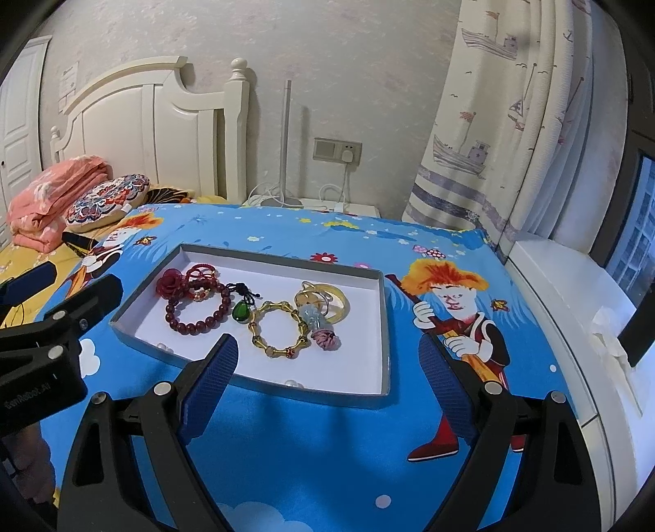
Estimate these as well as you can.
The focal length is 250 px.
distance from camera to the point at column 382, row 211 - 39 inches
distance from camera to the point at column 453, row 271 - 16 inches
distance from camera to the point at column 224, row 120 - 30 inches
